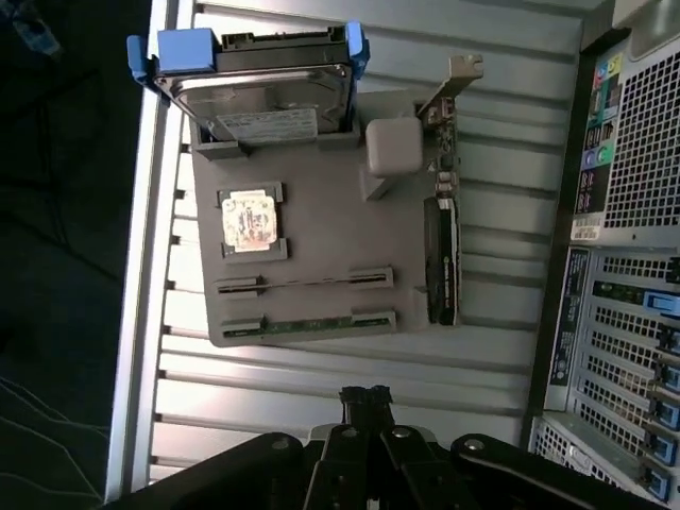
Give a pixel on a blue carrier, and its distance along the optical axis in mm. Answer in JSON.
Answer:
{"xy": [260, 90], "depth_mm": 221}

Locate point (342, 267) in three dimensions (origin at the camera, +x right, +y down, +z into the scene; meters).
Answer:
(0.003, 0.006, 0.358)

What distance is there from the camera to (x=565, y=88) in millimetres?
364

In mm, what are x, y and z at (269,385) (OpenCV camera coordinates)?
(-62, 111, 371)

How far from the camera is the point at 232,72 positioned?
20.6 cm

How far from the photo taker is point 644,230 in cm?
27.0

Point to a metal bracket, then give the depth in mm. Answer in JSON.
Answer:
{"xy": [462, 69], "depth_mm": 236}

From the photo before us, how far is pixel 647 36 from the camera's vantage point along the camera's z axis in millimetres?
291

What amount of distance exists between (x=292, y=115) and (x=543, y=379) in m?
0.300

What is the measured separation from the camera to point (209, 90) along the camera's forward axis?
0.216 m

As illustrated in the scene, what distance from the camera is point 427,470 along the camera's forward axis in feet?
0.286

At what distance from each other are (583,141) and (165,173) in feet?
1.171

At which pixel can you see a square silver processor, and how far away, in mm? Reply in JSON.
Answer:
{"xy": [250, 222], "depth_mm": 342}

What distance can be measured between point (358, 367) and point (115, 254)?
103.1 cm

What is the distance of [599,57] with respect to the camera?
341 millimetres

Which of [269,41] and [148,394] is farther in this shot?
[148,394]

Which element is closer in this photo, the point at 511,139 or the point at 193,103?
the point at 193,103

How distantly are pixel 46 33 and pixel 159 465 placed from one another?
1261 millimetres

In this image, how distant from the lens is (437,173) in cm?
30.5
